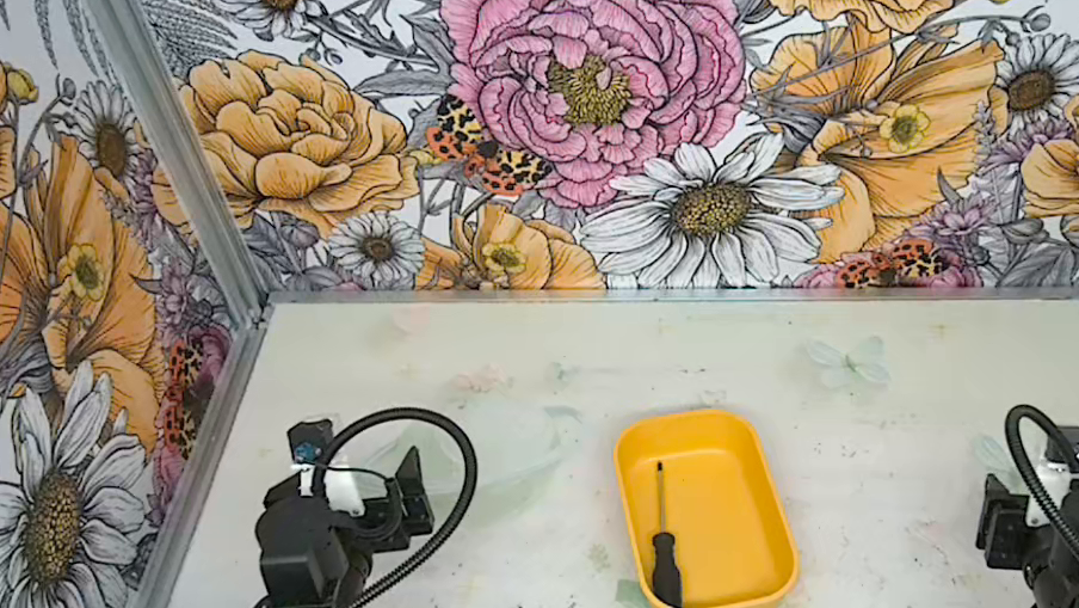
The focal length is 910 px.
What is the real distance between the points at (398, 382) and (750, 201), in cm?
50.6
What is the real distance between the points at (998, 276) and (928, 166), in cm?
24.0
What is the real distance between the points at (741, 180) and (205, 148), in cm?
65.4
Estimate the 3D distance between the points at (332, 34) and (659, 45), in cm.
35.7
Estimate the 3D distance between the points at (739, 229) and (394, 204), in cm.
44.9
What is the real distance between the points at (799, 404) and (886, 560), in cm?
23.3
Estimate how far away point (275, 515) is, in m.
0.698
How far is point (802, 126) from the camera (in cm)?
108.0
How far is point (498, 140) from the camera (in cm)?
109.4
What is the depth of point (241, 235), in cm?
119.8
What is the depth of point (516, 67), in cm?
102.1
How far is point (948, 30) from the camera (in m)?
0.988
